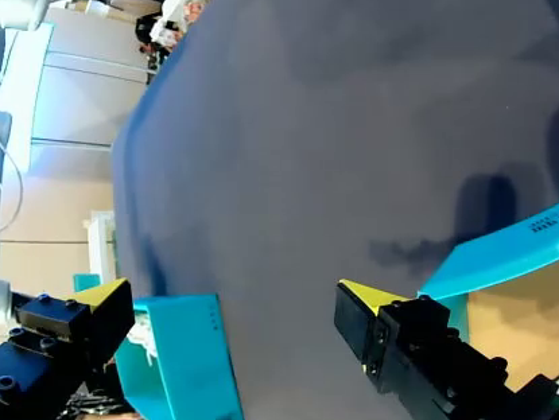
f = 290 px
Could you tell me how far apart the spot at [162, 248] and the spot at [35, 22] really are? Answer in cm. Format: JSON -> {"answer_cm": 63.0}
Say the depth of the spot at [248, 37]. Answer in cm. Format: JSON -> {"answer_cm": 44.3}
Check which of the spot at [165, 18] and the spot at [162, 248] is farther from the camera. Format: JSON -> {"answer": "spot at [165, 18]"}
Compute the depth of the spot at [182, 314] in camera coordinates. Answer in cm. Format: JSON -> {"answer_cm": 45.0}
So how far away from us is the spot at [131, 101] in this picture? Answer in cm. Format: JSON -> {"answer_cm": 230.8}
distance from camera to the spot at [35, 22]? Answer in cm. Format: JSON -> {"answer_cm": 31.9}
